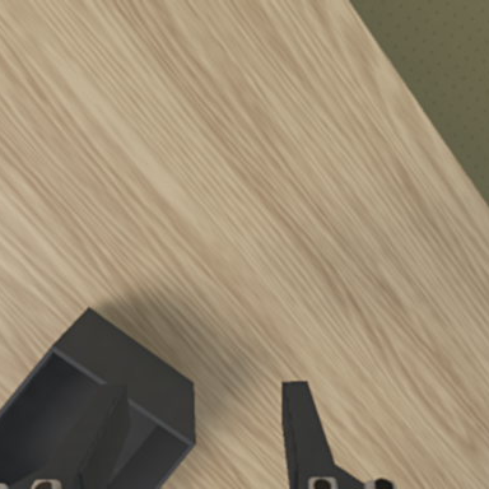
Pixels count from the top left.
What's the spacing between the jaw tips and the bin at pixel [66, 399]? (Unit: millimeters) A rough figure will do. 165
Which is closer to the end-of-arm tool, the spot at pixel [438, 348] or the spot at pixel [152, 367]? spot at pixel [152, 367]
Horizontal alignment with the spot at pixel [42, 238] requires moving which way, left or right? left
How far above or below the gripper's pointing line does the spot at pixel [42, 238] sit in the in-hand camera? (Unit: millimeters) A rough figure will do. Use signs: + is down. -34
How much reach is still needed along the approach axis to get level with the spot at pixel [42, 238]? (Unit: millimeters) A rough figure will do. 121
